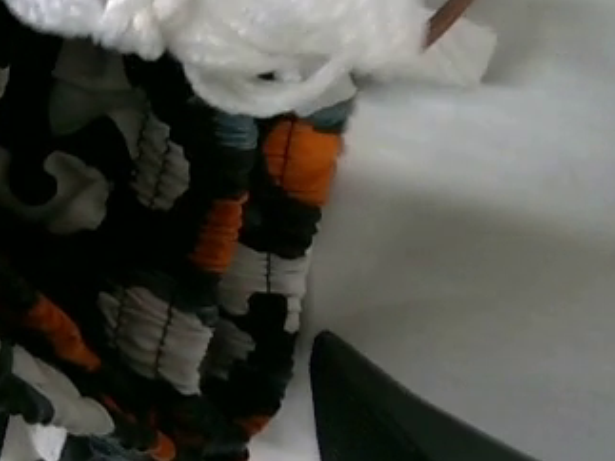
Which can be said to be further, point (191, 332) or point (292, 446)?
point (292, 446)

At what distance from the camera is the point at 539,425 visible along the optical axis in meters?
0.14

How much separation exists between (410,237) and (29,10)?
0.07 meters

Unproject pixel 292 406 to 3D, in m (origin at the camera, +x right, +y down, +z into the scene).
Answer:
(-0.003, 0.037, 0.157)

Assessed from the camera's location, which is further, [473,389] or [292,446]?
[292,446]

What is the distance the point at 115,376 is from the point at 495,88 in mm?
71

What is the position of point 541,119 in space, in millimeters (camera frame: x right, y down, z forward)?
(32, -15, 111)

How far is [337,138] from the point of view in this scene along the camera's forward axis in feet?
0.39

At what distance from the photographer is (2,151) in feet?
0.35

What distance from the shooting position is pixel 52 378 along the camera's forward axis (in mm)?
103

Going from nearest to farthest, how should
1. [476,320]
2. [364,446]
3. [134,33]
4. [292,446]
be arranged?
[134,33] < [364,446] < [476,320] < [292,446]

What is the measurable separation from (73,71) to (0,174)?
0.02 meters

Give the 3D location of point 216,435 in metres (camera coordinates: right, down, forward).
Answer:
(-0.016, 0.036, 0.130)

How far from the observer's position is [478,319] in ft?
0.42

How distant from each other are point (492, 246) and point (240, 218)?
0.04 meters

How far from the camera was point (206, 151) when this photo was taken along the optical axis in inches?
4.50

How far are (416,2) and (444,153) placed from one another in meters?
0.03

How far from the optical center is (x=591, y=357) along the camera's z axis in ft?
0.41

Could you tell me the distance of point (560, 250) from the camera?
118 millimetres

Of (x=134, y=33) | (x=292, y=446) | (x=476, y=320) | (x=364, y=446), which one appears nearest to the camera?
(x=134, y=33)

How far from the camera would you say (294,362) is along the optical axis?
139 millimetres

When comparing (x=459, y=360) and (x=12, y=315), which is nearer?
(x=12, y=315)

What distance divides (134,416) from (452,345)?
0.06 meters
